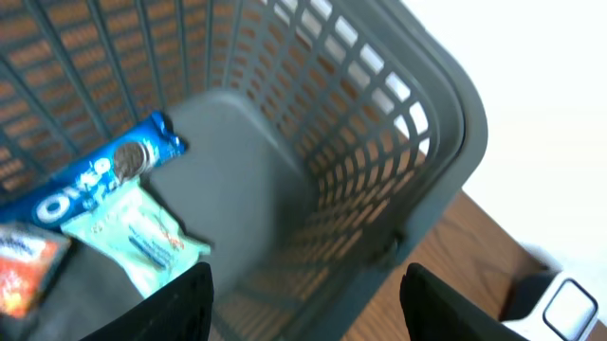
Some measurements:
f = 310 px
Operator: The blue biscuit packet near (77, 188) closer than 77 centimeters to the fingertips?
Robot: yes
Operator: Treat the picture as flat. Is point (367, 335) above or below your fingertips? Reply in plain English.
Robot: Point (367, 335) appears below the fingertips in the picture.
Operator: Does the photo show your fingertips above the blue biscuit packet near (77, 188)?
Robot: No.
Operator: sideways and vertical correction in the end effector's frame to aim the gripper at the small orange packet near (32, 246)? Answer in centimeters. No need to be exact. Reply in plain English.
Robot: It's 25 centimeters left and 11 centimeters down in the gripper's frame.
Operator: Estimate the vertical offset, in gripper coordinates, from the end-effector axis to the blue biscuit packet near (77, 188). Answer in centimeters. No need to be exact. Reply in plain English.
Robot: Move the gripper 9 centimeters down.
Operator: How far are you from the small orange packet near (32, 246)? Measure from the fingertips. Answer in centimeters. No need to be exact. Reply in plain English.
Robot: Roughly 31 centimeters.
